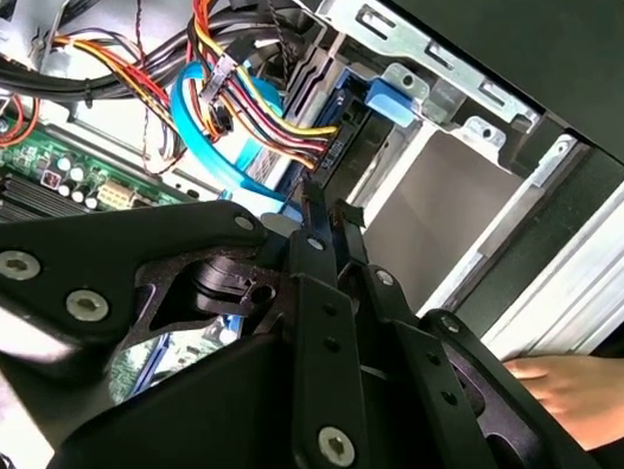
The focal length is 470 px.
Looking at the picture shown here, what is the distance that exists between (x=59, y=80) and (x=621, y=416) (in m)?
0.499

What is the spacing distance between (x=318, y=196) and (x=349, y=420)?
9.2cm

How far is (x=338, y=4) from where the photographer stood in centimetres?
14.1

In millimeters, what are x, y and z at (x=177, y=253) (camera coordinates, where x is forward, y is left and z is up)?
(90, 26, -4)

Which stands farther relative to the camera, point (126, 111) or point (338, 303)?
point (126, 111)

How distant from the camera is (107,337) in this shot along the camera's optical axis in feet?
0.213

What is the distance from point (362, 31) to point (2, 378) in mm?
130

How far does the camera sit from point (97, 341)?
64 mm

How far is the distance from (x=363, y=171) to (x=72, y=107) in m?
0.217

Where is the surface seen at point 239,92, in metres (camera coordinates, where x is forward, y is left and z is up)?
(0.161, 0.025, 0.049)

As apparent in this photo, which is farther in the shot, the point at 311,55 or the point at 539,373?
the point at 539,373

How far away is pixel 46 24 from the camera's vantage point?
0.230 metres

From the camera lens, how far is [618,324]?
0.439 m

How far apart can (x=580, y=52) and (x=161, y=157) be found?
0.780 feet

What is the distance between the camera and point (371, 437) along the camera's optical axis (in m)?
0.078

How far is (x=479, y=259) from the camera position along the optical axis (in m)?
0.186

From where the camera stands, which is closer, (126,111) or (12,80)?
(12,80)

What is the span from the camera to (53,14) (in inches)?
9.01

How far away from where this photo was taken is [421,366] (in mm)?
90

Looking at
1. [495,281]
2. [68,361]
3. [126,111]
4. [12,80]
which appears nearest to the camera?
[68,361]

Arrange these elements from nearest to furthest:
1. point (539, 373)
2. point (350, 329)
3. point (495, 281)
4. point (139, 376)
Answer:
point (350, 329), point (495, 281), point (139, 376), point (539, 373)

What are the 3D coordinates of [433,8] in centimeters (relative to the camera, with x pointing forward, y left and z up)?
(14.1, -3.6, 6.6)
